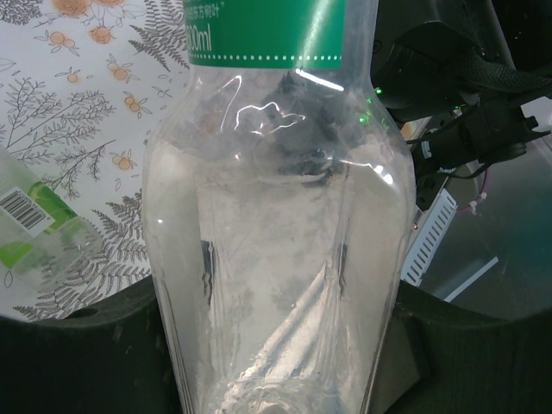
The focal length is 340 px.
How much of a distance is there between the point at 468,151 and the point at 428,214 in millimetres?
98

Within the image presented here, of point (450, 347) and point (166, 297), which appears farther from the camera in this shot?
point (166, 297)

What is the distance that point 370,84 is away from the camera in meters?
0.174

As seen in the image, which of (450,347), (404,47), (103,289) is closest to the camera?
(450,347)

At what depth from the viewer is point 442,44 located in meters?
0.162

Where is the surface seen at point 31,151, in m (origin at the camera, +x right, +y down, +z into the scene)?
(-0.206, -0.048, 0.285)

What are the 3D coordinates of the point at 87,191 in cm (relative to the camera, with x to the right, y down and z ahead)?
(-16.4, -1.5, 29.7)

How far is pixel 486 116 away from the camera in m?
0.401

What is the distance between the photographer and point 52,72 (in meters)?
0.307

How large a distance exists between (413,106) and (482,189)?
42.6 centimetres

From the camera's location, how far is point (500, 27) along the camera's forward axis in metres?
0.187

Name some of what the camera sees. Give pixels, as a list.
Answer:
- clear green-labelled bottle (276, 259)

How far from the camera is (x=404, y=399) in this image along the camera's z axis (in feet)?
0.234

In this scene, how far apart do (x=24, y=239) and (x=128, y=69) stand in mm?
201

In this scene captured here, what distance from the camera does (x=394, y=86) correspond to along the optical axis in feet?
0.584

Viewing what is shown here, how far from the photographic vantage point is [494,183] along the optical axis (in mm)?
576

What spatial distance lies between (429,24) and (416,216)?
355 millimetres

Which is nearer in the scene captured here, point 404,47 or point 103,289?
point 404,47
